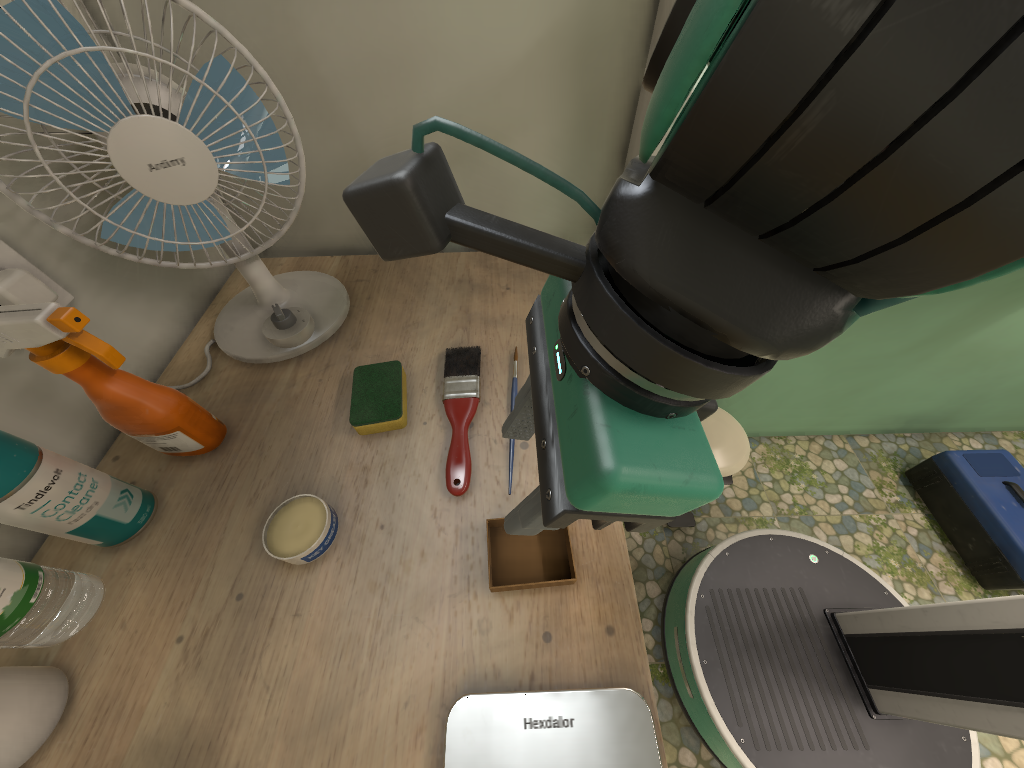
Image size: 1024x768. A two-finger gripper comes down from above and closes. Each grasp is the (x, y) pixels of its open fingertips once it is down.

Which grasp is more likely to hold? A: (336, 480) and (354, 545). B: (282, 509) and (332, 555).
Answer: B

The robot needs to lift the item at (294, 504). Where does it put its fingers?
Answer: [[277, 571], [333, 495]]

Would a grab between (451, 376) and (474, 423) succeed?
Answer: No

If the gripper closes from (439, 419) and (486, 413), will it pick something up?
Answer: Yes

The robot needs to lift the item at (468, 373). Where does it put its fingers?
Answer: [[438, 415], [487, 412]]

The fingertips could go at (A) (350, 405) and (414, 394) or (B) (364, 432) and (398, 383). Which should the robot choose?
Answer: A

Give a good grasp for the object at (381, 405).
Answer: [[350, 428], [413, 395]]

